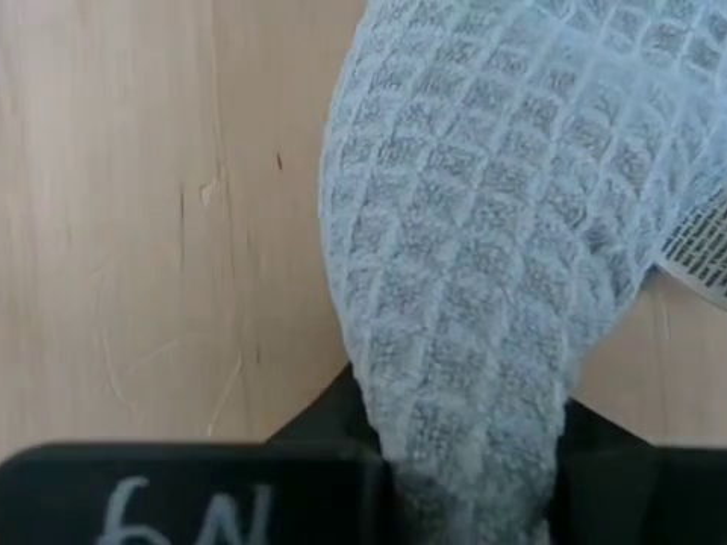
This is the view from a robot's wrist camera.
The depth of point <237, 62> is 11.1 cm.
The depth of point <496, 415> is 6.9 cm.
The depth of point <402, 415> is 7.0 cm.
